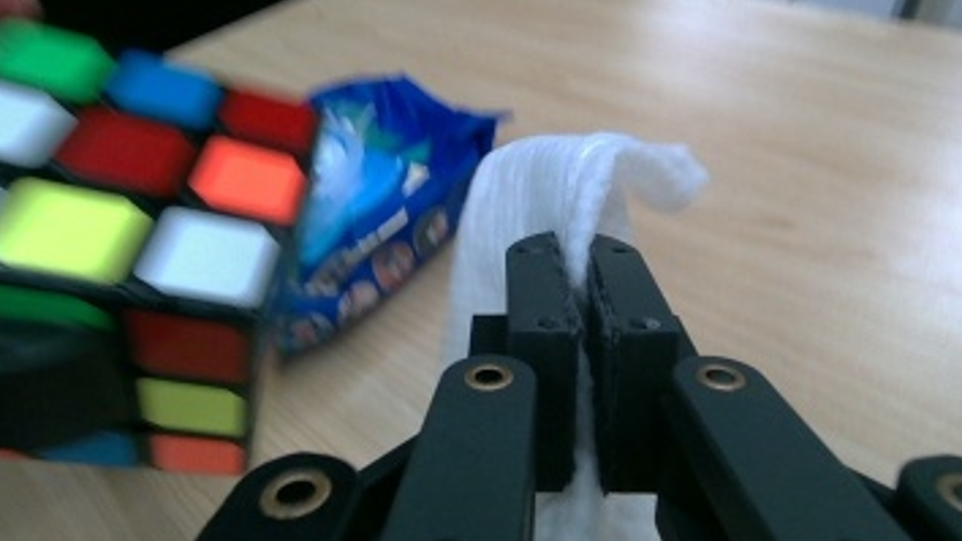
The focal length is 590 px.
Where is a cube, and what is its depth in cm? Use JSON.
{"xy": [96, 232], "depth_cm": 8.4}
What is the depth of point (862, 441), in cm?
19.4
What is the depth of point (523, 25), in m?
0.457
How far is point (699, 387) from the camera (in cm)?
6.7
